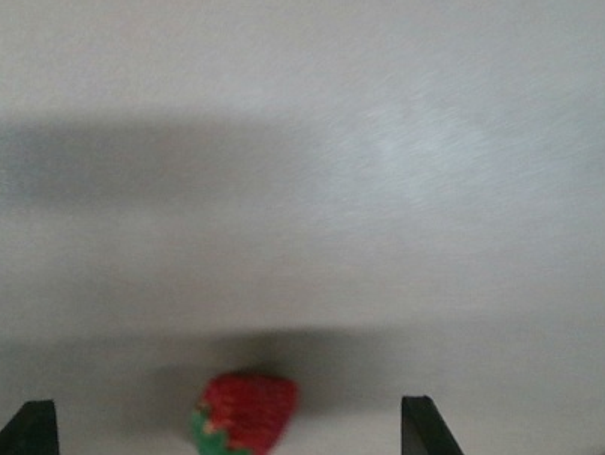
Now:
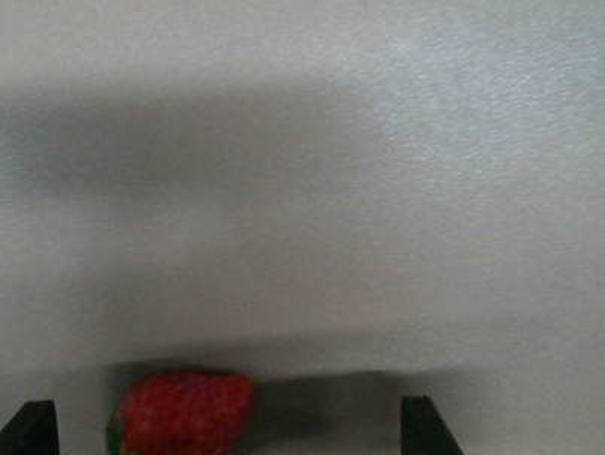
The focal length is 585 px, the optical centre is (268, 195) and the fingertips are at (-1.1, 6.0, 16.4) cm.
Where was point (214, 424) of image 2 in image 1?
[276, 413]
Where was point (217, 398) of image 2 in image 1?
[276, 395]
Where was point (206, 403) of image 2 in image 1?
[269, 397]
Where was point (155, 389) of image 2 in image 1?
[232, 384]
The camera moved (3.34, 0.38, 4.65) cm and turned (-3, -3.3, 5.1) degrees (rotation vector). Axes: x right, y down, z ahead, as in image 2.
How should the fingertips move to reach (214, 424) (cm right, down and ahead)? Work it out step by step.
Same point in image 1: (276, 413)
Lens distortion: small
Corrected for the turn = (276, 413) rotated by (3, 3.3, -5.1) degrees = (327, 376)
Disparity in x = 327 - 214 = 113 px
Pixels from centre = 327 - 268 = 59 px
Depth = (focal length * move right - pixels from centre * move ahead) / disparity = (585 * 3.34 - 59 * 4.65) / 113 = (1953.9 - 274.35) / 113 = 1679.55 / 113 = 14.9 cm
Right of the camera = (x - centre x) * depth / focal length = (214 - 268) * 14.9 / 585 = -1.4 cm
Down from the camera = (y - centre y) * depth / focal length = (424 - 195) * 14.9 / 585 = 5.8 cm
Offset = (right, down, depth) - fingertips = (-1.4, 5.8, 14.9) - (-1.1, 6.0, 16.4) = (-0.3, -0.2, -1.5) cm
Would closing now pinch that exact spot? yes
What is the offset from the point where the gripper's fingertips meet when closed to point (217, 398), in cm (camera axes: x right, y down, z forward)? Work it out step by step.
Same point in image 1: (276, 395)
Lens distortion: small
Corrected for the turn = (276, 395) rotated by (3, 3.3, -5.1) degrees = (326, 359)
Disparity in x = 326 - 217 = 109 px
Pixels from centre = 326 - 268 = 58 px
Depth = (focal length * move right - pixels from centre * move ahead) / disparity = (585 * 3.34 - 58 * 4.65) / 109 = (1953.9 - 269.7) / 109 = 1684.2 / 109 = 15.5 cm
Right of the camera = (x - centre x) * depth / focal length = (217 - 268) * 15.5 / 585 = -1.4 cm
Down from the camera = (y - centre y) * depth / focal length = (398 - 195) * 15.5 / 585 = 5.4 cm
Offset = (right, down, depth) - fingertips = (-1.4, 5.4, 15.5) - (-1.1, 6.0, 16.4) = (-0.3, -0.6, -0.9) cm
Would closing now pinch that exact spot? yes
